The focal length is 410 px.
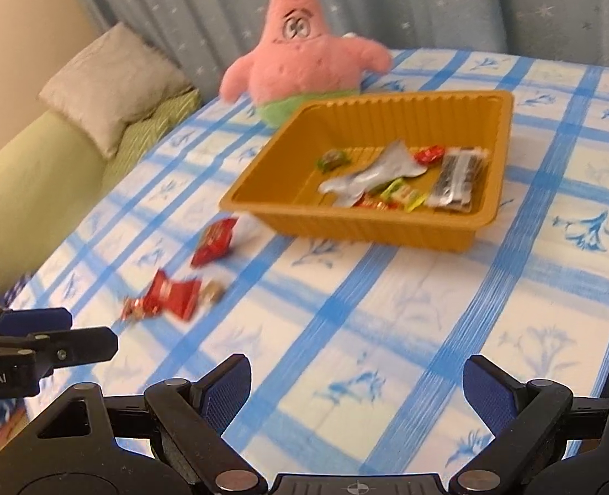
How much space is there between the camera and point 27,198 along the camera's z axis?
4.048 ft

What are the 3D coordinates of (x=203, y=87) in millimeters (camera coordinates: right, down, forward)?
(-375, -574, 1385)

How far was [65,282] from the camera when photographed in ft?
1.963

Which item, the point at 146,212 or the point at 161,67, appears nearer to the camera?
the point at 146,212

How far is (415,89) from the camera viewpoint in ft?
1.962

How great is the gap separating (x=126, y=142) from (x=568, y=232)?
4.204 ft

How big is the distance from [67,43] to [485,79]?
1654 mm

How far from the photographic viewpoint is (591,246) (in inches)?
11.74

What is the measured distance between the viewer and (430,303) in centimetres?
33.4

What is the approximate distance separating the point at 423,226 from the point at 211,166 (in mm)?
421

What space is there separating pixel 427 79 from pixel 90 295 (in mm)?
612

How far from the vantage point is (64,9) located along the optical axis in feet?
4.340

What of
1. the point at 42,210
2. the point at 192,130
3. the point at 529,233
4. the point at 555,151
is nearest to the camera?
the point at 529,233

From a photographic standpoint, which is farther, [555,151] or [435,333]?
[555,151]

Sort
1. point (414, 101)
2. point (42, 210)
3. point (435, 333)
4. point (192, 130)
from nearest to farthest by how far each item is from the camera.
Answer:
point (435, 333), point (414, 101), point (192, 130), point (42, 210)

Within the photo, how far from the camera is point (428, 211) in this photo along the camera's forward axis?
15.63 inches

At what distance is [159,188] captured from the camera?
67.3cm

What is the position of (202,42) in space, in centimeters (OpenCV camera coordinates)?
(-36.1, -68.6, 124.8)

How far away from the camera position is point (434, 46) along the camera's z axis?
2.301ft

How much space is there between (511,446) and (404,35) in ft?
3.081

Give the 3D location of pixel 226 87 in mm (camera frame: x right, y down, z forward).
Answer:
(-123, -241, 587)

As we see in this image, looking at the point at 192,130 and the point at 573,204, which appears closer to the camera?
the point at 573,204

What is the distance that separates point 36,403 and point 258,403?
342 mm
